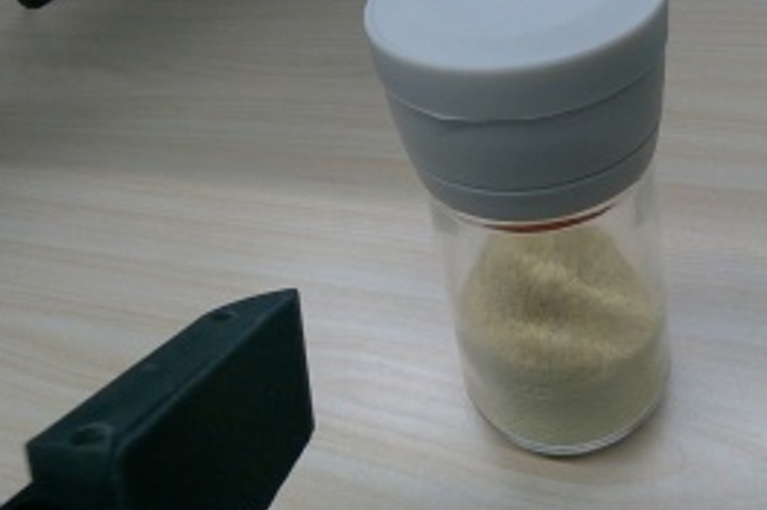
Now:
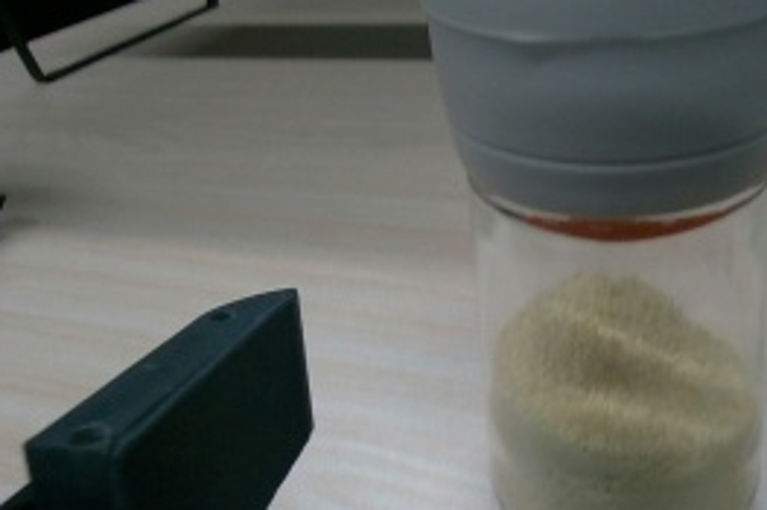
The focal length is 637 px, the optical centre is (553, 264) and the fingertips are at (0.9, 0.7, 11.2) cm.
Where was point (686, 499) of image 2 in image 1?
[601, 398]
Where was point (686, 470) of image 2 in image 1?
[598, 378]
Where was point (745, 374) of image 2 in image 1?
[650, 304]
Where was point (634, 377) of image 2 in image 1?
[565, 310]
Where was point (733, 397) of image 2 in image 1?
[639, 322]
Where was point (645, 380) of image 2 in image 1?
[573, 312]
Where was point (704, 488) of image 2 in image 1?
[613, 389]
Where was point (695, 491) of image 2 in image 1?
[607, 391]
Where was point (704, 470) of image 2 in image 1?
[611, 377]
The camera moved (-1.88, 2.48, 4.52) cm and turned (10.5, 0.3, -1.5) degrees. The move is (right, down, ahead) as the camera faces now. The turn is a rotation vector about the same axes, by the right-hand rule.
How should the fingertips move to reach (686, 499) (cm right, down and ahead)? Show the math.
Match in image 1: (601, 398)
Lens distortion: small
Corrected for the turn = (601, 398) rotated by (-10.5, -0.3, 1.5) degrees = (595, 527)
Shift in x = 595 − 686 = -91 px
Pixels from centre = 595 − 553 = 42 px
Depth = (focal length × move right − pixels from centre × move ahead) / shift = (637 × (-1.88) − 42 × 4.52) / (-91) = (-1197.56 − 189.84) / (-91) = -1387.4 / (-91) = 15.2 cm
Right of the camera = (x − centre x) × depth / focal length = (686 − 553) × 15.2 / 637 = 3.2 cm
Down from the camera = (y − centre y) × depth / focal length = (499 − 264) × 15.2 / 637 = 5.6 cm
Offset = (right, down, depth) − fingertips = (3.2, 5.6, 15.2) − (0.9, 0.7, 11.2) = (2.3, 4.9, 4.0) cm
Would the fingertips close on that exact spot? no
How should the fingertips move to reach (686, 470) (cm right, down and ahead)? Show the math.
Match in image 1: (598, 378)
Lens distortion: small
Corrected for the turn = (598, 378) rotated by (-10.5, -0.3, 1.5) degrees = (592, 505)
Shift in x = 592 − 686 = -94 px
Pixels from centre = 592 − 553 = 39 px
Depth = (focal length × move right − pixels from centre × move ahead) / shift = (637 × (-1.88) − 39 × 4.52) / (-94) = (-1197.56 − 176.28) / (-94) = -1373.84 / (-94) = 14.6 cm
Right of the camera = (x − centre x) × depth / focal length = (686 − 553) × 14.6 / 637 = 3.0 cm
Down from the camera = (y − centre y) × depth / focal length = (470 − 264) × 14.6 / 637 = 4.7 cm
Offset = (right, down, depth) − fingertips = (3.0, 4.7, 14.6) − (0.9, 0.7, 11.2) = (2.1, 4.0, 3.4) cm
Would the fingertips close on that exact spot? no
